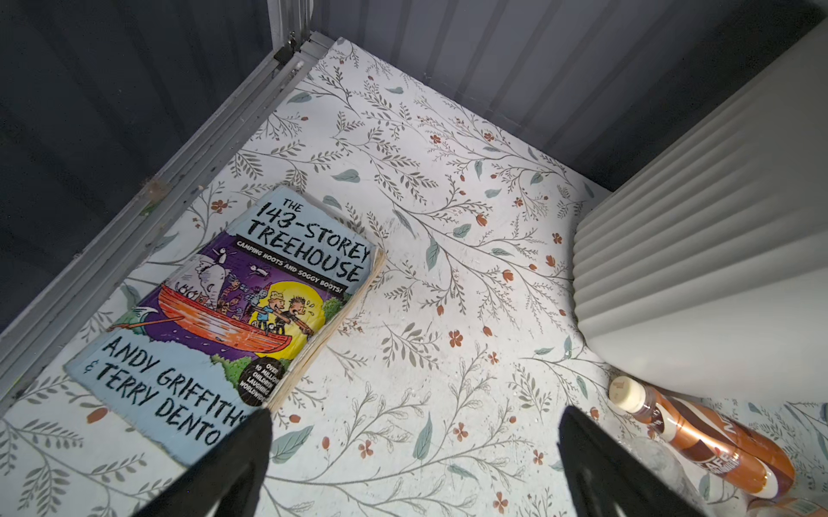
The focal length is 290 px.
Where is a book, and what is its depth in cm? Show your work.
Location: (214, 347)
Endpoints: (183, 264), (291, 389)
Apparent span = √((291 − 183)² + (389 − 264)²) = 165 px
Real span ≈ 13.0 cm
Depth = focal length × real span ÷ apparent span = 290 × 13.0 ÷ 165 = 22.8 cm
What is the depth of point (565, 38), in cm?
36.8
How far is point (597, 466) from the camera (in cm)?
7.5
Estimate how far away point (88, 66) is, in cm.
22.4
